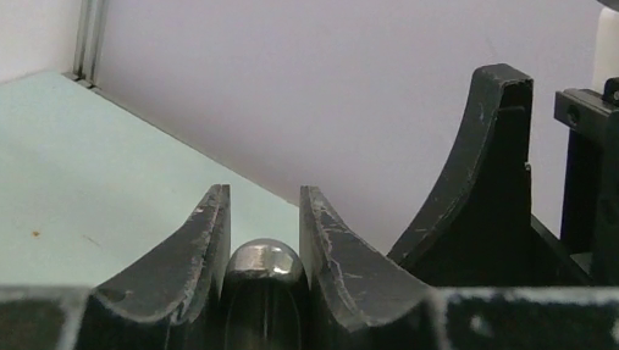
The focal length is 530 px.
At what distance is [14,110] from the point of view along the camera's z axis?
70.7cm

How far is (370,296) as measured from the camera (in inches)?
3.04

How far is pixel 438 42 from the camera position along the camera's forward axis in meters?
0.667

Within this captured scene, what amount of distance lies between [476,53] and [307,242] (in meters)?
0.595

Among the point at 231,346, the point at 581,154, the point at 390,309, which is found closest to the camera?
the point at 390,309

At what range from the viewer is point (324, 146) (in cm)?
78.6

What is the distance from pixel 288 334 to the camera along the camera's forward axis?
112mm

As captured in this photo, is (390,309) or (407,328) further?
(390,309)

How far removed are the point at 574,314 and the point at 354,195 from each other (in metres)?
0.767

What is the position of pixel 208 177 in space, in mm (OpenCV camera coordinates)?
(-144, 3, 739)

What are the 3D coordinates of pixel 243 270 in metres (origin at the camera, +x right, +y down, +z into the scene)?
(-0.014, 0.020, 0.115)

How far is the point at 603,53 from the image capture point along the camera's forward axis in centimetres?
14.8

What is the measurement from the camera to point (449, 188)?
0.558 ft

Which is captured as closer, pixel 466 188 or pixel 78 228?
pixel 466 188

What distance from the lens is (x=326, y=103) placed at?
75.7 centimetres

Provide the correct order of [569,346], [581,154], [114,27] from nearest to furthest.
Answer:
1. [569,346]
2. [581,154]
3. [114,27]

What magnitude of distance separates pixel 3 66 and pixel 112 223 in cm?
33.6

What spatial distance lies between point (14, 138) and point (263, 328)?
26.39 inches

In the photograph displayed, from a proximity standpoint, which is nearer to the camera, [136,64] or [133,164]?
[133,164]

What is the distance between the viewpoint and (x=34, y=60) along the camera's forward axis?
78.4 cm

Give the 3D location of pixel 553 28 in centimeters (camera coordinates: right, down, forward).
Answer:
(28.2, -17.0, 61.4)

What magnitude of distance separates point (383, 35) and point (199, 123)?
0.338 m
